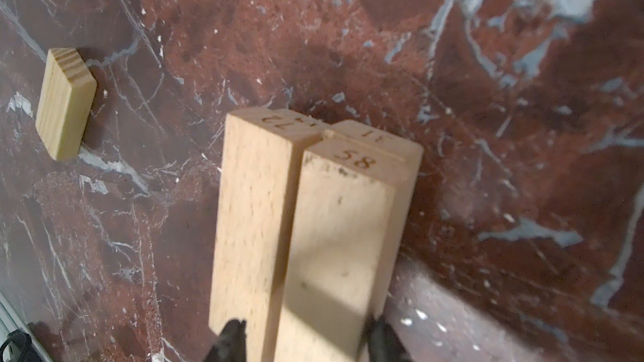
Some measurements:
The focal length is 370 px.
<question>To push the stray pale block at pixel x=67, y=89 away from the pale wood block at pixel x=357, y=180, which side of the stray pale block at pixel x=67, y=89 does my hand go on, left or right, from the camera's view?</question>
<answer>right</answer>
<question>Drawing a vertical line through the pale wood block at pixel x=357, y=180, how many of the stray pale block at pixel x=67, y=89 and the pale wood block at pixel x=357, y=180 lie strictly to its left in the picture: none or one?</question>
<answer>one</answer>
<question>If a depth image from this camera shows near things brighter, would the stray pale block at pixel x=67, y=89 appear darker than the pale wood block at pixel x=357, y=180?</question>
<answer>yes</answer>
